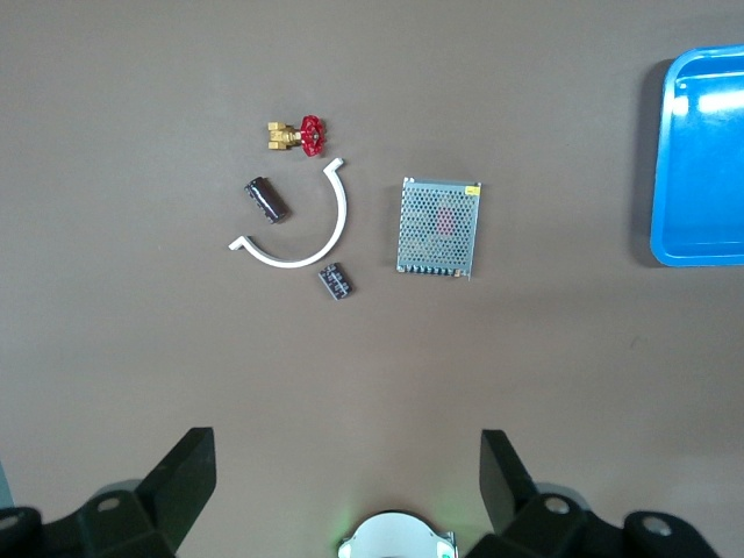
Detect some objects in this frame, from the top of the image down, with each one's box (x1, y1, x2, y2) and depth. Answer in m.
blue plastic tray: [651, 45, 744, 266], 0.596 m
brass valve: [267, 122, 301, 150], 0.593 m
white curved plastic part: [229, 158, 348, 269], 0.630 m
black cylindrical capacitor: [244, 177, 289, 223], 0.612 m

